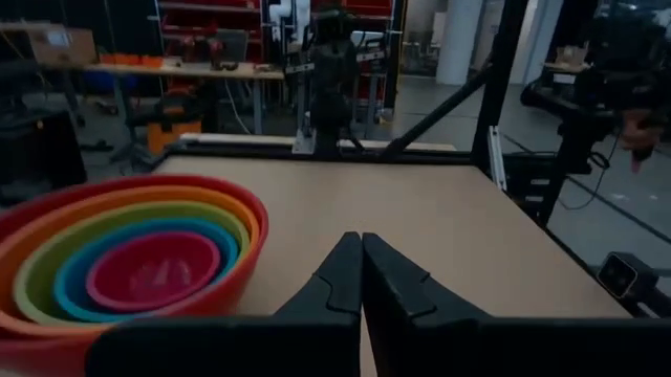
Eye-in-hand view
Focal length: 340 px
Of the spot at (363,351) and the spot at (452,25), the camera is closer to the spot at (363,351).
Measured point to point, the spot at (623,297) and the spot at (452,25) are 5.4 meters apart.
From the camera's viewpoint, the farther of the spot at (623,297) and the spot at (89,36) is the spot at (89,36).
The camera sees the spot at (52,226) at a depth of 0.4 meters.
